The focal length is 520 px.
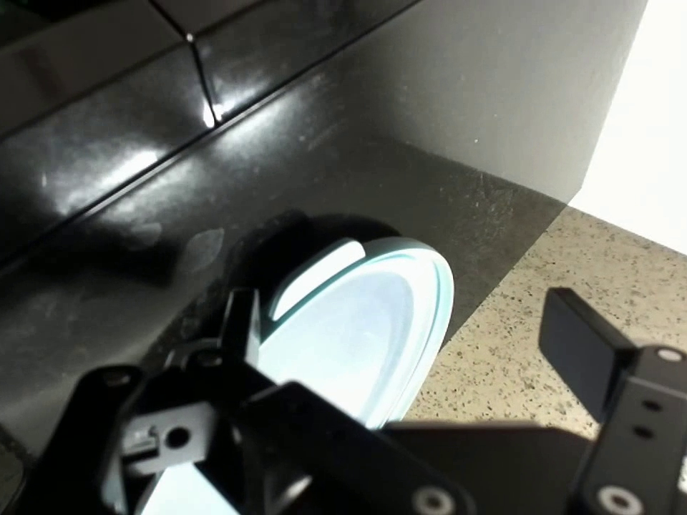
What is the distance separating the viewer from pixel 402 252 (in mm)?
229

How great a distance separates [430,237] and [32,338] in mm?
211

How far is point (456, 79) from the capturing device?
0.23 m

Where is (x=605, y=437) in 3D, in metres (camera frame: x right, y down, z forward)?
(0.042, 0.029, 0.087)

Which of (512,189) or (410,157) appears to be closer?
(410,157)

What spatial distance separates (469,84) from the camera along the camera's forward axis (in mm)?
245

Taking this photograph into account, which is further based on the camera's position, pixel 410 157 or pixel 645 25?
pixel 645 25

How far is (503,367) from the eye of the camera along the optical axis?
467mm

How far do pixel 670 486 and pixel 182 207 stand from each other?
4.76 inches

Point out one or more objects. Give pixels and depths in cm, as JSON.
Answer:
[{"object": "plate", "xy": [338, 343], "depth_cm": 25.3}]

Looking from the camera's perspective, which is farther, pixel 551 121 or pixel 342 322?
pixel 551 121

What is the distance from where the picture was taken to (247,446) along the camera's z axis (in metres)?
0.09

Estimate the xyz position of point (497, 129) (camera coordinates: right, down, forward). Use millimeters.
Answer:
(84, -71, 296)

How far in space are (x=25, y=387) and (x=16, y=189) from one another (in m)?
0.06

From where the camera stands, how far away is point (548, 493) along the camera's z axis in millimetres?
84

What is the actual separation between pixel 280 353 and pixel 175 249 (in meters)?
0.08

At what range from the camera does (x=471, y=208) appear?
1.055 ft

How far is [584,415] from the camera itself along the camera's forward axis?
0.44 metres
